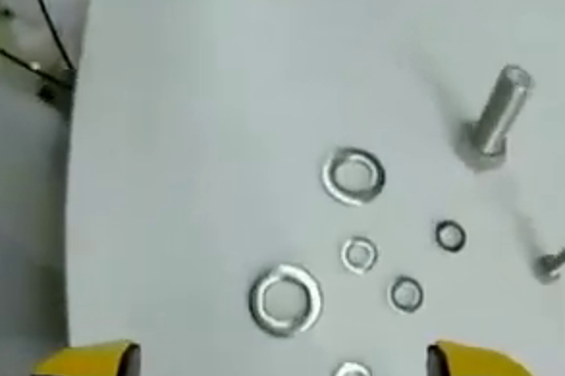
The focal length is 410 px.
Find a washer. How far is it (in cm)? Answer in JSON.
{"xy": [294, 276], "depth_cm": 19.6}
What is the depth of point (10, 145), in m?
0.24
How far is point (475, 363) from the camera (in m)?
0.08
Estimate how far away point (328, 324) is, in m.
0.18
